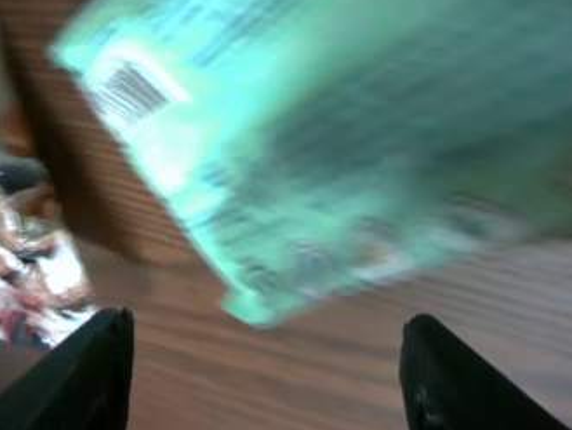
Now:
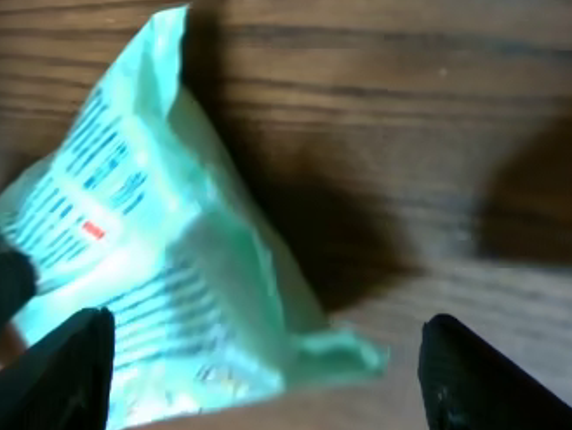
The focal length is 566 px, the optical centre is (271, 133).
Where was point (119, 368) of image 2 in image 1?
[334, 198]
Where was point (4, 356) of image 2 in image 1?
[99, 230]
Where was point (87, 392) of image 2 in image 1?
on the gripper
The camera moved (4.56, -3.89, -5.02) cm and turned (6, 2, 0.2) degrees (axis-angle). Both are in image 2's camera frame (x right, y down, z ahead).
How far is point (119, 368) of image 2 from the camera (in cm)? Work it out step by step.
In image 1: (334, 198)
Lens distortion: small
With the camera's turn undone = (334, 198) rotated by (-6, -2, -0.2) degrees = (315, 259)
Parallax in x = 315 - 119 = 196 px
Pixels from centre = 315 - 271 = 44 px
Depth = (focal length · move right - pixels from centre · move ahead) / parallax = (566 · 4.56 - 44 · (-5.02)) / 196 = (2580.96 - (-220.88)) / 196 = 2801.84 / 196 = 14.3 cm
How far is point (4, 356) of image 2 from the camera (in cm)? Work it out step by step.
In image 1: (99, 230)
Lens distortion: small
With the camera's turn undone = (99, 230) rotated by (-6, -2, -0.2) degrees = (73, 295)
Parallax in x = 73 - 4 = 69 px
Pixels from centre = 73 - 271 = -198 px
Depth = (focal length · move right - pixels from centre · move ahead) / parallax = (566 · 4.56 - (-198) · (-5.02)) / 69 = (2580.96 - 993.96) / 69 = 1587 / 69 = 23.0 cm
